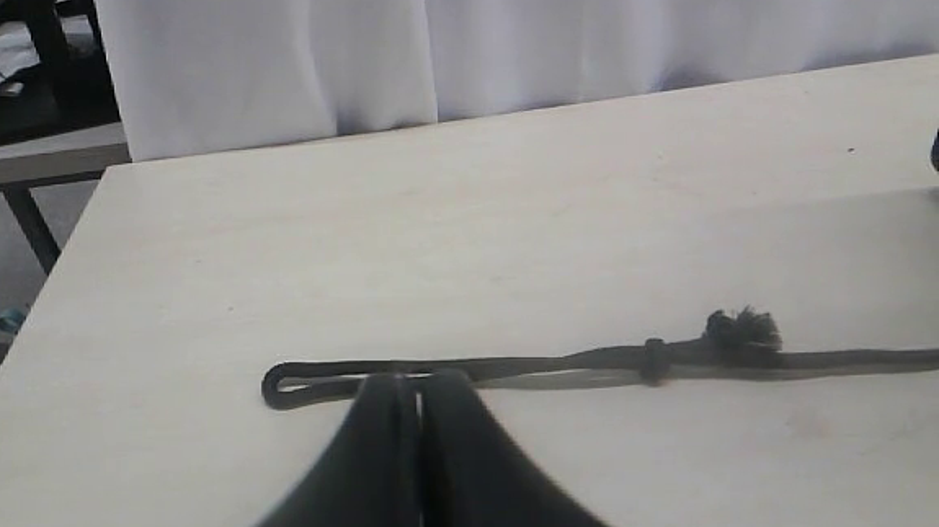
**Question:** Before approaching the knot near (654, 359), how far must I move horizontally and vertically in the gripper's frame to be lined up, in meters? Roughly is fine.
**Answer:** 0.12m right / 0.12m down

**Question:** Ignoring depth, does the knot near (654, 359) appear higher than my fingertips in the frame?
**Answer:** yes

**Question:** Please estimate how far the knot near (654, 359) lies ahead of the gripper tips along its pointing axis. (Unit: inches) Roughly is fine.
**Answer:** 10in

